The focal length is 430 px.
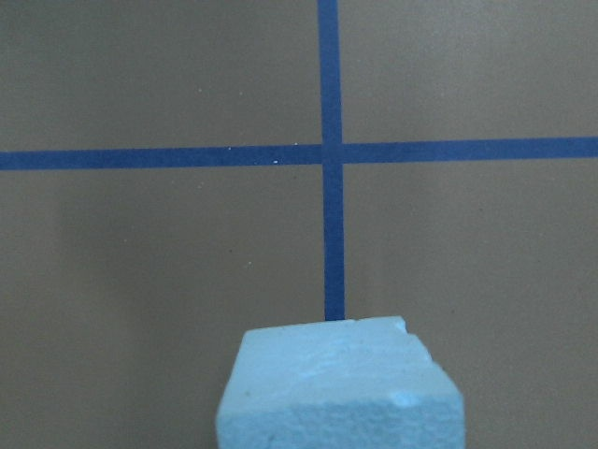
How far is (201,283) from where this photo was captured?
22.0cm

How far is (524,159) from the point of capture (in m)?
0.209

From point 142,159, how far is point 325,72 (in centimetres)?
10.3

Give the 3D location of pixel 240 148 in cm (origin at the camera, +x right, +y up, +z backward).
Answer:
(-3.0, 3.8, -21.9)

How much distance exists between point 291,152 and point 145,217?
0.082 m

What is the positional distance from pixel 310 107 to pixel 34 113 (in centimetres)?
14.6

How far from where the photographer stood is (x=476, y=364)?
21.0 cm

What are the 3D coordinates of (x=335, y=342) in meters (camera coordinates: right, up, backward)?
(0.012, -0.040, -0.145)

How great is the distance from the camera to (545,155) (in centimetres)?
20.8

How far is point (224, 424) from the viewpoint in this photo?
104mm

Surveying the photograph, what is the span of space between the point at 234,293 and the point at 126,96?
0.380 ft

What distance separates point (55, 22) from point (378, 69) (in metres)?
0.171

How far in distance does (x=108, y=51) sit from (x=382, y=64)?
14.1 centimetres

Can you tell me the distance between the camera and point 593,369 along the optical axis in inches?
8.12

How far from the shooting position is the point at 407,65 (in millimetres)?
213

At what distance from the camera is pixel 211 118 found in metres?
0.220

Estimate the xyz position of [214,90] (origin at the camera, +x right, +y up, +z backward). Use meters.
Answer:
(-0.043, 0.068, -0.220)

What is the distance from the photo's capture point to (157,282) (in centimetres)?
22.2
